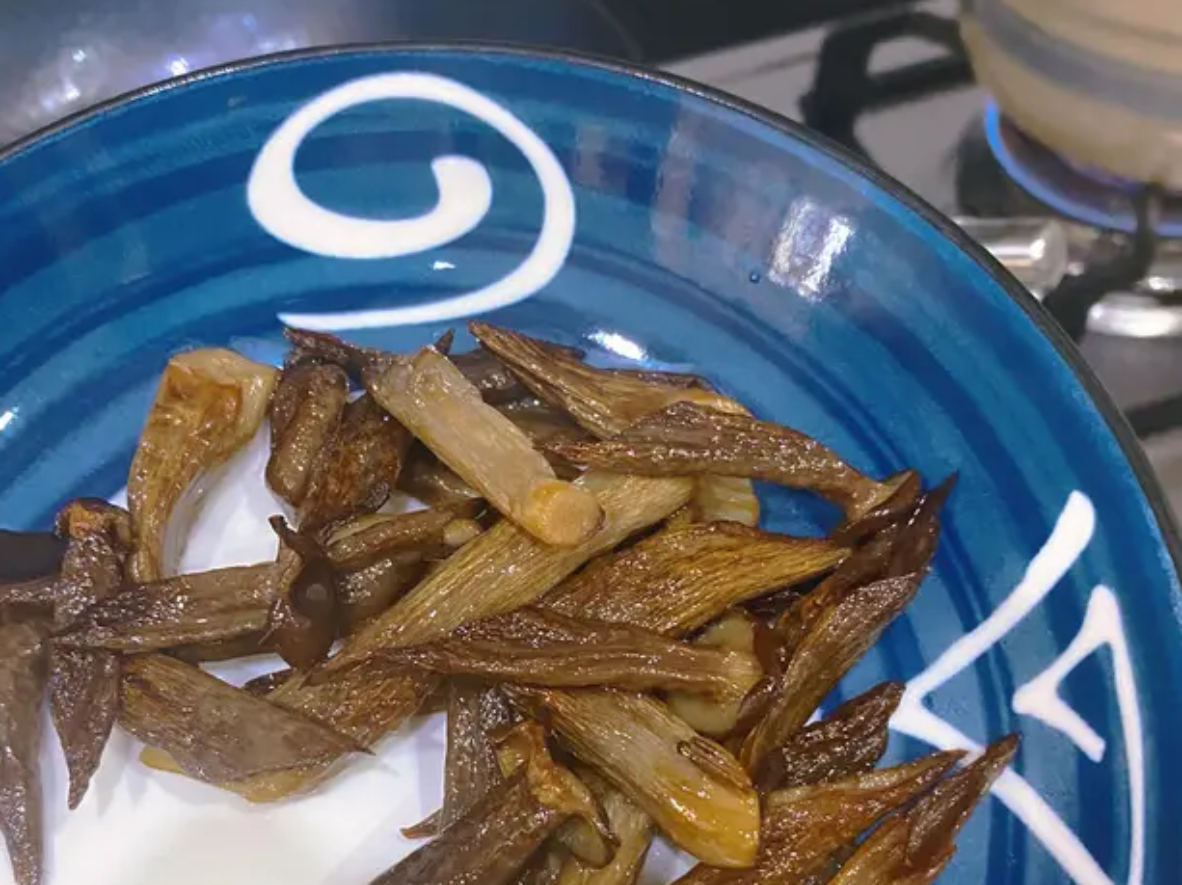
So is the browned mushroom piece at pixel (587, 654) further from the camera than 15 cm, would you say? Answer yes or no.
Yes
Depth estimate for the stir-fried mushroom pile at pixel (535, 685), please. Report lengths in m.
0.275 m
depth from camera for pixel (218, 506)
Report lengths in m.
0.310 m
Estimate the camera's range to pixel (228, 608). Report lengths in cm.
28.5 cm
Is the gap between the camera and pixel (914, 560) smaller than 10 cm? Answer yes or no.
No
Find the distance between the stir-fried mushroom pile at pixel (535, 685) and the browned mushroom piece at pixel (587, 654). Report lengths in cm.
0.9 cm
